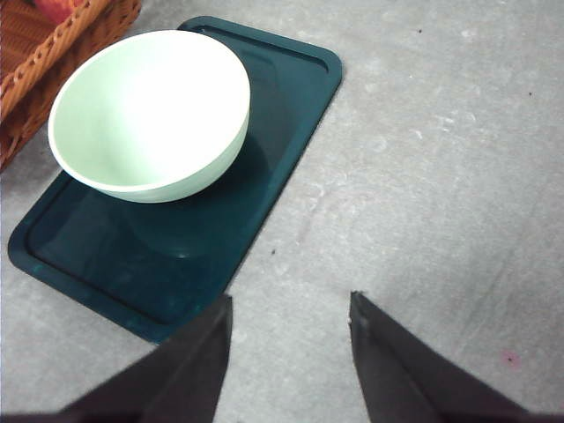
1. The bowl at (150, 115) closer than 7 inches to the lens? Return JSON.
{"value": false}
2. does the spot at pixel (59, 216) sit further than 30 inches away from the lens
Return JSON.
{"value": false}
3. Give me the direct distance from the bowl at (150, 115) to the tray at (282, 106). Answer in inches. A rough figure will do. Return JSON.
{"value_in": 4}
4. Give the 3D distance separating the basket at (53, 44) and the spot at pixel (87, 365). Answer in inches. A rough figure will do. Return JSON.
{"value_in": 9}
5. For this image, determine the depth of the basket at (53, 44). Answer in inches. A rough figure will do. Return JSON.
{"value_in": 12}
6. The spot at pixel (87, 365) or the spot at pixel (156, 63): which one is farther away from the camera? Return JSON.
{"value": "spot at pixel (156, 63)"}
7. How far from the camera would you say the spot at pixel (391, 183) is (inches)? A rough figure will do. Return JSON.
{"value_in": 11}
